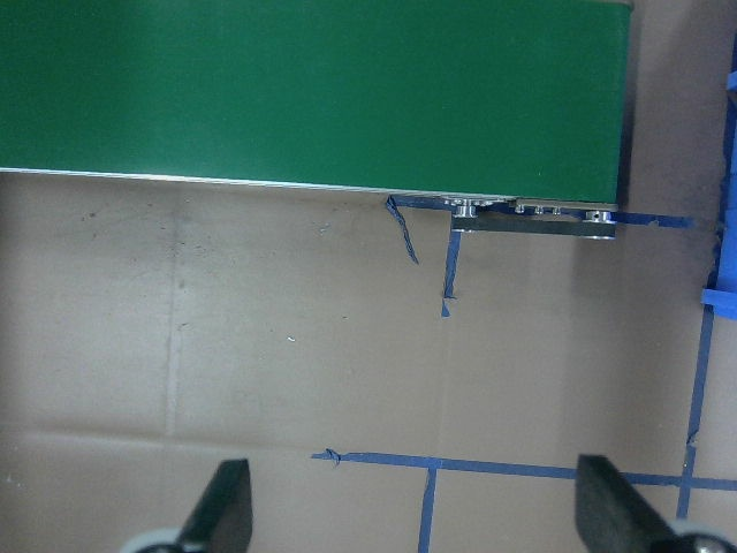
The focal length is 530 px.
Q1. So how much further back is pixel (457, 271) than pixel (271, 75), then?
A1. about 3.1in

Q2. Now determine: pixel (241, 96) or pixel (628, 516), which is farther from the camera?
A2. pixel (241, 96)

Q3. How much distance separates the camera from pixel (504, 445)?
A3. about 19.7in

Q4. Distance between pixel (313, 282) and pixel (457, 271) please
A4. about 5.2in

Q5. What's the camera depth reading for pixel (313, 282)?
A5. about 19.3in

